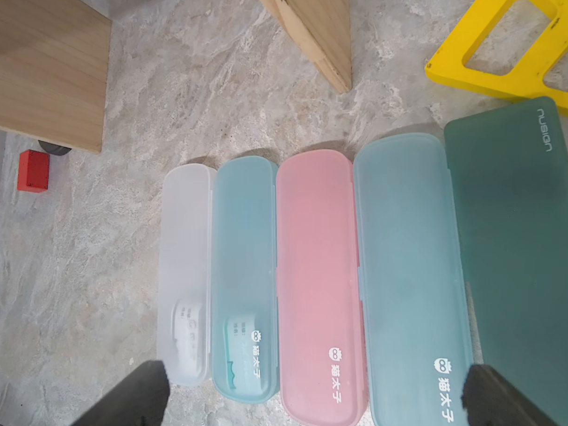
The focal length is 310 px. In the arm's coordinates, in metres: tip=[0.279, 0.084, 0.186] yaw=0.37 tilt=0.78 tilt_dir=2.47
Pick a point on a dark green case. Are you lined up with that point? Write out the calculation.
Dark green case: at (543, 329)
Where the gripper would land if lowered vertically: (411, 307)
Gap right in the picture ≈ 0.081 m
Gap up in the picture ≈ -0.007 m
Picture right, in the arm's axes = (cos(yaw), sin(yaw)) = (cos(0.37), sin(0.37)) = (0.932, 0.362)
Picture up, in the arm's axes = (-sin(yaw), cos(yaw)) = (-0.362, 0.932)
Move = gap right × picture right + gap up × picture up = 0.081 × (0.932, 0.362) + (-0.007) × (-0.362, 0.932) = (0.078, 0.023) m
Target = tip + move = (0.279, 0.084) + (0.078, 0.023) = (0.357, 0.107) m
Length of the move = √(0.078² + 0.023²) = 0.081 m
Lined up (within 0.02 m)? 0.081 ≥ 0.02, so no
